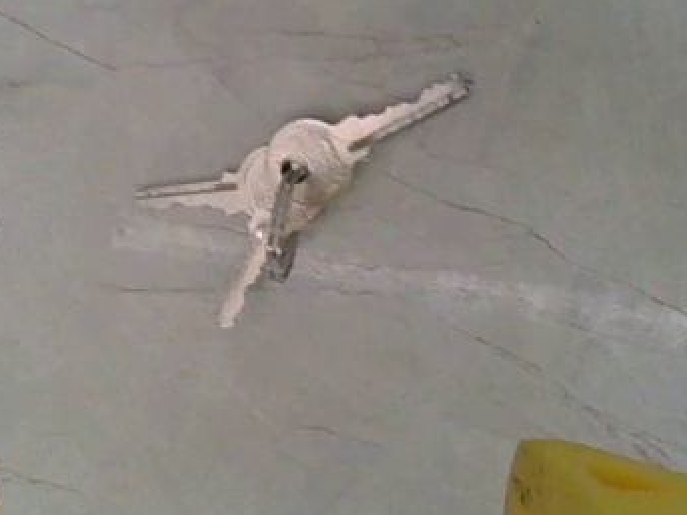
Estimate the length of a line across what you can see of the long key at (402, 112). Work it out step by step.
True size ≈ 2.4 cm
Endpoints: (346, 141), (469, 79)
Size in pixels = sqrt((469 - 346)^2 + (141 - 79)^2) = 138 px
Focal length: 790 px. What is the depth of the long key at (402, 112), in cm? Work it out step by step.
Depth = focal length * true size / size in pixels = 790 * 2.4 / 138 = 13.7 cm
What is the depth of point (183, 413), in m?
0.181
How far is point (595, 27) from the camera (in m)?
0.125
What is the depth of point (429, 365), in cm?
15.5
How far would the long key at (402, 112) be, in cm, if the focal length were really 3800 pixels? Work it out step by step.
Depth = focal length * true size / size in pixels = 3800 * 2.4 / 138 = 66.1 cm
